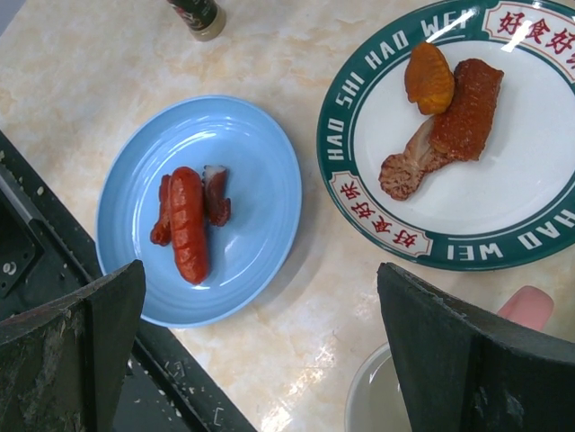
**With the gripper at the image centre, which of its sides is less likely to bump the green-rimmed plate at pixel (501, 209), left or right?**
Left

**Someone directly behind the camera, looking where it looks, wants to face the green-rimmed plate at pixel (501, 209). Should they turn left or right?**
Right

